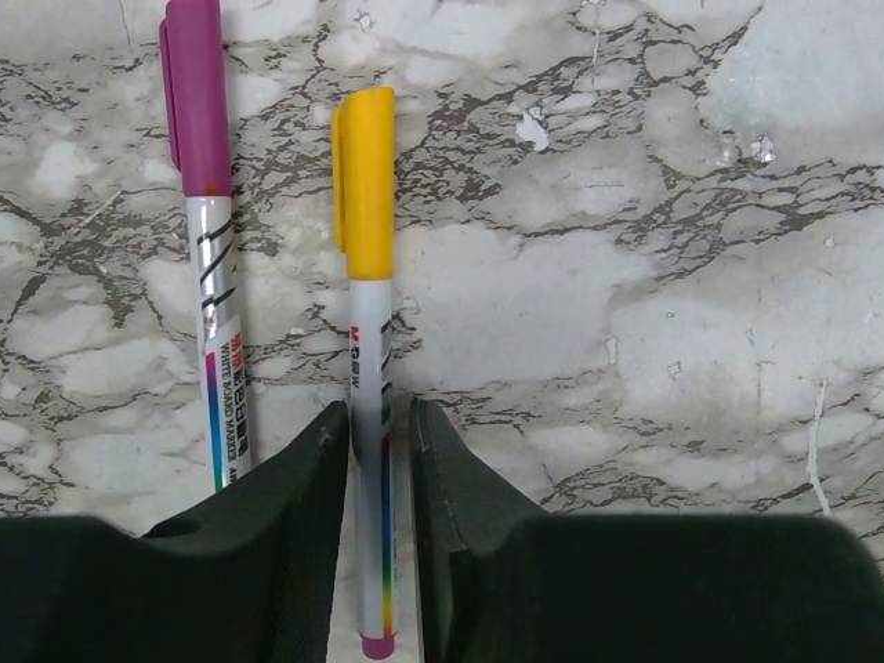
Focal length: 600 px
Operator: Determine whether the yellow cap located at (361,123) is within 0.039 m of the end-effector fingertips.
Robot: no
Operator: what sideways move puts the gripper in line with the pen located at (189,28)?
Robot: left by 3.9 cm
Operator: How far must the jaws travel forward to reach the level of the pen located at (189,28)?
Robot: 5.2 cm
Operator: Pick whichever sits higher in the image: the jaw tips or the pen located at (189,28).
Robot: the pen located at (189,28)
